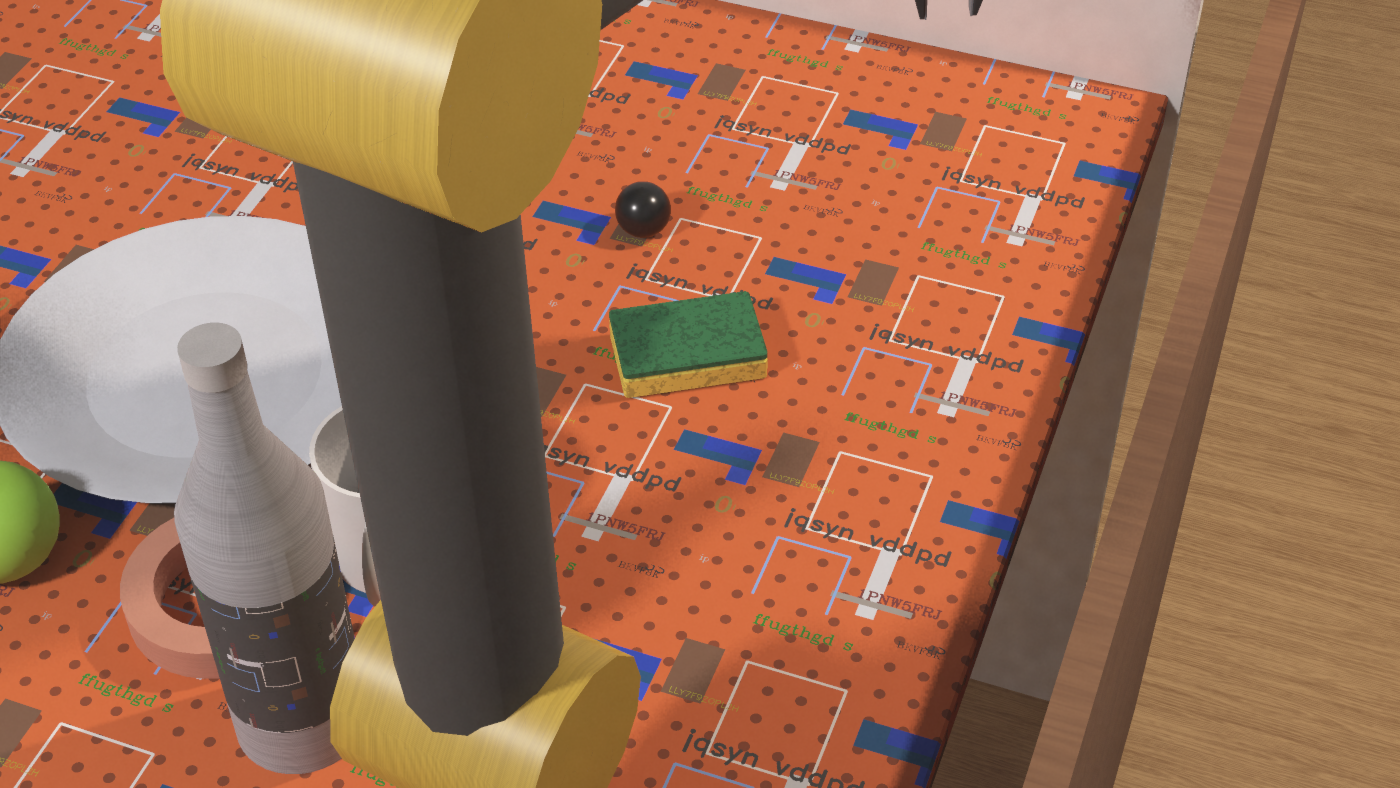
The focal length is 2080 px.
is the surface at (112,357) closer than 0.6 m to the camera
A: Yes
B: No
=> B: No
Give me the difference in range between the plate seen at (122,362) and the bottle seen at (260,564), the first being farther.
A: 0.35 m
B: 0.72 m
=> A: 0.35 m
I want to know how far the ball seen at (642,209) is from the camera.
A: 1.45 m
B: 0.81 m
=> A: 1.45 m
